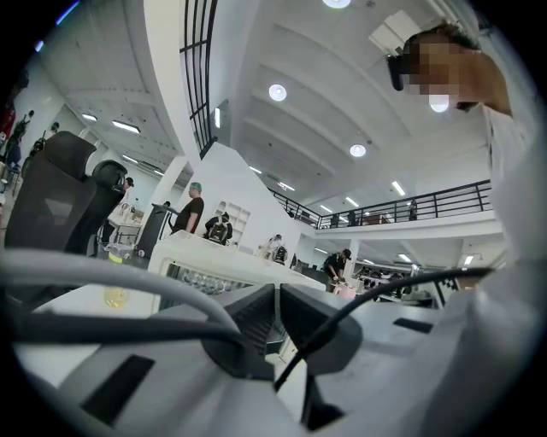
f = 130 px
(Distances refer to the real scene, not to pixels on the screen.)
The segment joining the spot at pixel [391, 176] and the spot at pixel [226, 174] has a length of 6.42m.
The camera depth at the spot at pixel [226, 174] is 3.69m.
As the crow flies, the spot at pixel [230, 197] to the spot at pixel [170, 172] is 1.73m.
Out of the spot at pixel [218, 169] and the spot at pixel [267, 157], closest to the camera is the spot at pixel [218, 169].
